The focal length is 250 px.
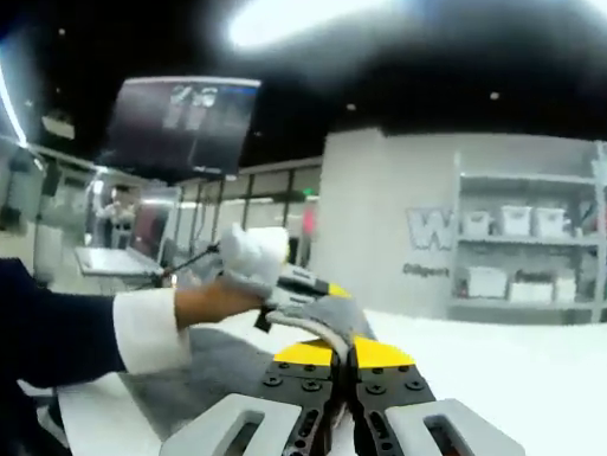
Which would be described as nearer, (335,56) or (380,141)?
(335,56)

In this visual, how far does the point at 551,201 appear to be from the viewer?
1.674m

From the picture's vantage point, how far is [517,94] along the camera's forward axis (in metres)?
1.546

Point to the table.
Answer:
(559, 378)

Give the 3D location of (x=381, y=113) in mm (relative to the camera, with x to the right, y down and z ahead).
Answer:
(938, -1435, 2778)

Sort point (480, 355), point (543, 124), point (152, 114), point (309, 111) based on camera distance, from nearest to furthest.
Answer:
point (480, 355), point (152, 114), point (543, 124), point (309, 111)

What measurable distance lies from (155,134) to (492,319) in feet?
9.744

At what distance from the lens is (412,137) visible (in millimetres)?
2777

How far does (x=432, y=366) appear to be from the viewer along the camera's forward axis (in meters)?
0.463

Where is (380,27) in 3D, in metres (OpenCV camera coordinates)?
(0.574, -1.677, 1.527)

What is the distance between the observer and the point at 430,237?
8.242 ft

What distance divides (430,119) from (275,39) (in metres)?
1.991

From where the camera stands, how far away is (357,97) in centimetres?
257.1

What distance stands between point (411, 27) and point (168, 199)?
210.8 centimetres

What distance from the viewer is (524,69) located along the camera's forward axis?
4.029ft

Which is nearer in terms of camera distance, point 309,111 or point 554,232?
point 554,232

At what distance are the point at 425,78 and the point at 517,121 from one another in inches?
49.12

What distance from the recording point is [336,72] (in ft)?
7.350
